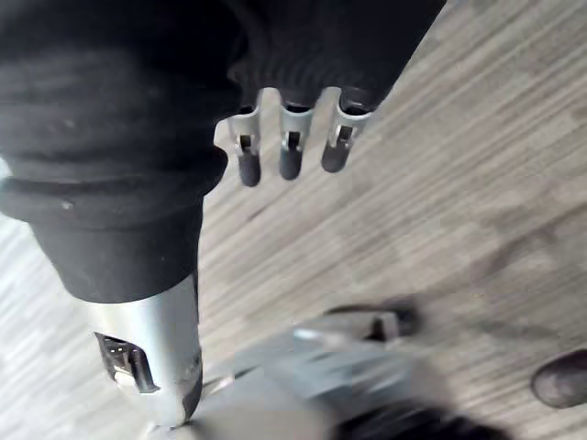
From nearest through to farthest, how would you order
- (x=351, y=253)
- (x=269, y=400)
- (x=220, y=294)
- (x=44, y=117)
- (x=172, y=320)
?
(x=44, y=117), (x=172, y=320), (x=269, y=400), (x=351, y=253), (x=220, y=294)

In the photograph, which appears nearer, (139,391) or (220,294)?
(139,391)

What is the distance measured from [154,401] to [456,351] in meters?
0.560

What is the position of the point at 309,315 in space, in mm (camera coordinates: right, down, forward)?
(52, 192, 614)

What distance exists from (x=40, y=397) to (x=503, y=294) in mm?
1563

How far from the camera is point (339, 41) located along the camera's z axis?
70 millimetres

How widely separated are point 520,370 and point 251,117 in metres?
0.583

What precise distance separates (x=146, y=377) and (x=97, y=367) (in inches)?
44.70

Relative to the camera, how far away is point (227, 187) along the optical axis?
0.787 m

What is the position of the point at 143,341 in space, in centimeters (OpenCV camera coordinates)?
(-3.3, 2.6, 6.4)

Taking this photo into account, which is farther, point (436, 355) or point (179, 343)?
point (436, 355)

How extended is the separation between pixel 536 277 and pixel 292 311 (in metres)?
0.450

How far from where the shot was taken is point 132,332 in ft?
0.205

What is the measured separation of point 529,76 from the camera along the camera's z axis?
0.494 metres

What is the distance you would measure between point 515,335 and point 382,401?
1.333 feet

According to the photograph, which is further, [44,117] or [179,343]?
[179,343]

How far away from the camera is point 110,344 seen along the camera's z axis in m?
0.063

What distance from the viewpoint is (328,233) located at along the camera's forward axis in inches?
24.42

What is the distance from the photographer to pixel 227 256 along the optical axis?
747 millimetres

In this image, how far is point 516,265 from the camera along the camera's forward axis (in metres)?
0.467

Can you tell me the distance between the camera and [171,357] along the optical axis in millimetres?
69

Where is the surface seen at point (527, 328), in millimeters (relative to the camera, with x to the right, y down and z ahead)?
(396, 163, 450)

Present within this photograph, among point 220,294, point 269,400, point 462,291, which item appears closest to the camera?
point 269,400
